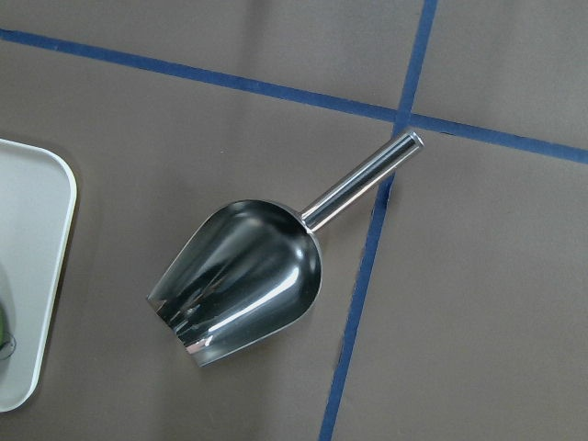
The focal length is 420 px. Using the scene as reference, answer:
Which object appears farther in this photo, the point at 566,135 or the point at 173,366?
the point at 173,366

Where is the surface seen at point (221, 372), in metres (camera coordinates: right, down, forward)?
(-0.061, 0.127, 0.351)

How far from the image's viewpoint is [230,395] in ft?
1.152

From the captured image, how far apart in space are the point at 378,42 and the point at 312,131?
85 millimetres

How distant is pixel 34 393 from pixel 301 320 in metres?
0.240

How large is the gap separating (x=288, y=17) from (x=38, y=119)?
0.732 feet

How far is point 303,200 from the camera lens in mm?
339

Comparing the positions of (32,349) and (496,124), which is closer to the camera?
(496,124)

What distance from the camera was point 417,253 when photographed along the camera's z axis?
1.096 feet

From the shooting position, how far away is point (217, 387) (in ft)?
1.154

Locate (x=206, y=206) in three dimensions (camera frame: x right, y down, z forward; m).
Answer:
(-0.072, -0.011, 0.346)

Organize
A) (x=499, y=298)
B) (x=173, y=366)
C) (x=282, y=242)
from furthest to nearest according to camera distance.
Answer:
(x=173, y=366) > (x=499, y=298) > (x=282, y=242)

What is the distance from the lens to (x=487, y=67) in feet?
1.063

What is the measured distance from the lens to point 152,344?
0.355 meters

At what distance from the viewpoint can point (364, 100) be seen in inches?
13.07

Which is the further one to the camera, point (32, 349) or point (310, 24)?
point (32, 349)

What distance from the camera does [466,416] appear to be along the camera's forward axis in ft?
1.106

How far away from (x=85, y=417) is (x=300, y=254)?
0.240m

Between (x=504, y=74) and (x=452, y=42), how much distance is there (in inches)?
1.84

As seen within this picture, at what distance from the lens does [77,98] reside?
13.76 inches

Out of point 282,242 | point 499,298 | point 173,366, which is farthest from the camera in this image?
point 173,366

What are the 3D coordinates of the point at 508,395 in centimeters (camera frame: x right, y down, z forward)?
(16.8, 13.9, 33.4)

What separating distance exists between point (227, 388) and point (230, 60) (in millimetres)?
267
